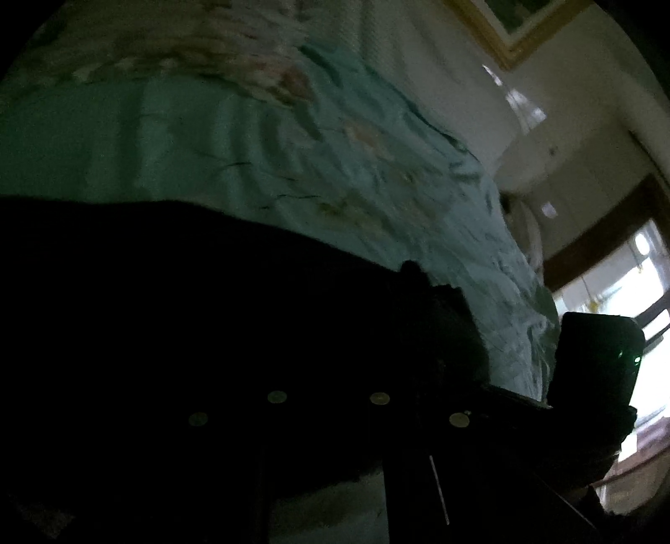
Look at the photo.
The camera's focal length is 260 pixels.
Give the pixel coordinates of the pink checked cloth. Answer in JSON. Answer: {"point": null}
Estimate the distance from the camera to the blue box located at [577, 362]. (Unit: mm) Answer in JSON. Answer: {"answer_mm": null}
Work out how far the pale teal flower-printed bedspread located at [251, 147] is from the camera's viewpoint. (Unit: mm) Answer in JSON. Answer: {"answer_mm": 217}
